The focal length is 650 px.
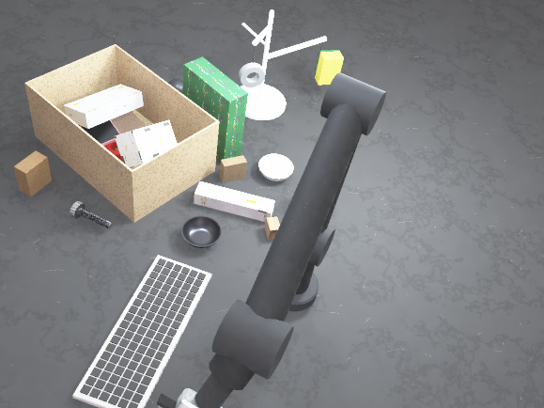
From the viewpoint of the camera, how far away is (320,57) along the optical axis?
1.795 meters

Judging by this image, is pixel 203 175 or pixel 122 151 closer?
pixel 122 151

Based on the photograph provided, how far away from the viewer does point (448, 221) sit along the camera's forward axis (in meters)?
1.668

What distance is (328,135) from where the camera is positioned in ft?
3.576

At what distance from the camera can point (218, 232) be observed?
1.525 meters

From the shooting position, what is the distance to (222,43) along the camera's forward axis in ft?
6.730

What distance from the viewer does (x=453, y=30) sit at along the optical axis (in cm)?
229.4

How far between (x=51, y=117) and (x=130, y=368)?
63.8cm

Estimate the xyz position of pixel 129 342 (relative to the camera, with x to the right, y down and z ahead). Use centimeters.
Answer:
(-28.5, 27.7, 131.8)

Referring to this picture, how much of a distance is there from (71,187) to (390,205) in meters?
0.795

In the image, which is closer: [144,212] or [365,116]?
[365,116]

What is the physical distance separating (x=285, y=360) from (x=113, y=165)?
568 millimetres

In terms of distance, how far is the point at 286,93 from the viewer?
1.929 m

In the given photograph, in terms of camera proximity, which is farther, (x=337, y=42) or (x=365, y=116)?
(x=337, y=42)

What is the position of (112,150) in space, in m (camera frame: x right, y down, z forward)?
(-0.389, -0.130, 1.609)

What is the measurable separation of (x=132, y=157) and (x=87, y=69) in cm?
31.9

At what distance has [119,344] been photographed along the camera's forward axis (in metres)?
1.310
